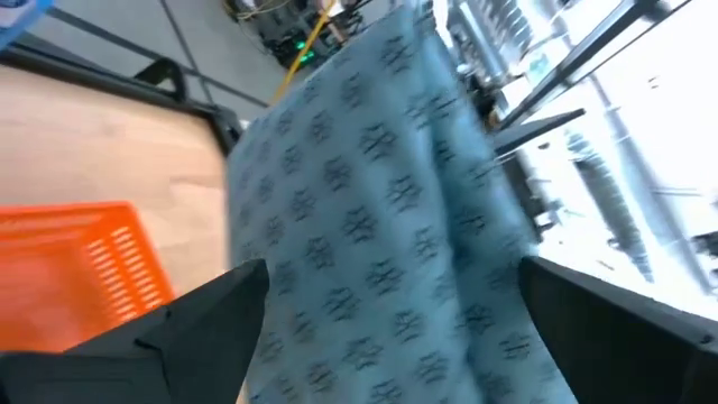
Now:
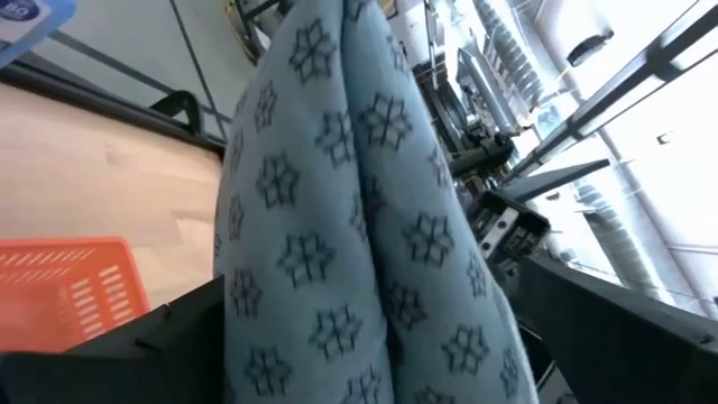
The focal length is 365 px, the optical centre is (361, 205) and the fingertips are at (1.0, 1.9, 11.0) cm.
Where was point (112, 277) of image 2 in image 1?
[123, 237]
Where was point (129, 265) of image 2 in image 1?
[138, 226]
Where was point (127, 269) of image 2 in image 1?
[136, 230]
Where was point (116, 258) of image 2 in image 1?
[125, 220]
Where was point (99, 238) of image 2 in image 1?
[107, 203]
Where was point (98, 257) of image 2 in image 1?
[108, 219]
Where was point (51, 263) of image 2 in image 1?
[68, 226]
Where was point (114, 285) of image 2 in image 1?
[126, 243]
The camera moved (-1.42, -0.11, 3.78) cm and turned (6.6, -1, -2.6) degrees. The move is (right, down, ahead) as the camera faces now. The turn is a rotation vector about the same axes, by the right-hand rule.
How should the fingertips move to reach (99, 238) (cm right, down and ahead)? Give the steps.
In image 1: (107, 203)
Lens distortion: small
Without the rotation = (107, 203) rotated by (-6.6, 1, 2.6) degrees = (115, 234)
Disparity in x = 115 - 99 = 16 px
Pixels from centre = 115 - 361 = -246 px
Depth = (focal length * move right - pixels from centre * move ahead) / disparity = (365 * (-1.42) - (-246) * 3.78) / 16 = (-518.3 - (-929.88)) / 16 = 411.58 / 16 = 25.7 cm
Right of the camera ~ -18.7 cm
Down from the camera ~ 2.3 cm
From the fingertips = (right, down, depth) - fingertips = (-18.7, 2.3, 25.7) - (1.0, 1.9, 11.0) = (-19.7, 0.4, 14.7) cm
Would closing now pinch that exact spot? no
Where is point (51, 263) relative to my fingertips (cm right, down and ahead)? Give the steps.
In image 1: (68, 226)
Lens distortion: small
Without the rotation = (68, 226) rotated by (-6.6, 1, 2.6) degrees = (74, 255)
Disparity in x = 74 - 51 = 23 px
Pixels from centre = 74 - 361 = -287 px
Depth = (focal length * move right - pixels from centre * move ahead) / disparity = (365 * (-1.42) - (-287) * 3.78) / 23 = (-518.3 - (-1084.86)) / 23 = 566.56 / 23 = 24.6 cm
Right of the camera ~ -21.3 cm
Down from the camera ~ 3.9 cm
From the fingertips = (right, down, depth) - fingertips = (-21.3, 3.9, 24.6) - (1.0, 1.9, 11.0) = (-22.3, 2.0, 13.6) cm
Would closing now pinch that exact spot? no
